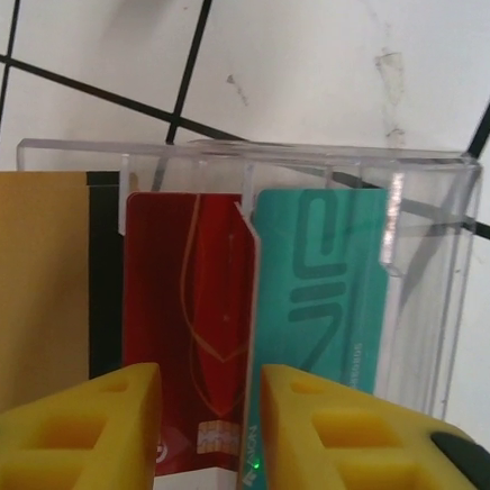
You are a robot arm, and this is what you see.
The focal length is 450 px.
In image coordinates where x increases rightward, what sign, negative or positive, does the horizontal displacement from the teal card near x=321, y=281 to the red card near x=191, y=247 have?
negative
If you edit the photo so the teal card near x=321, y=281 and the red card near x=191, y=247 trade places, would the teal card near x=321, y=281 then be on the left or right of the red card near x=191, y=247?
left
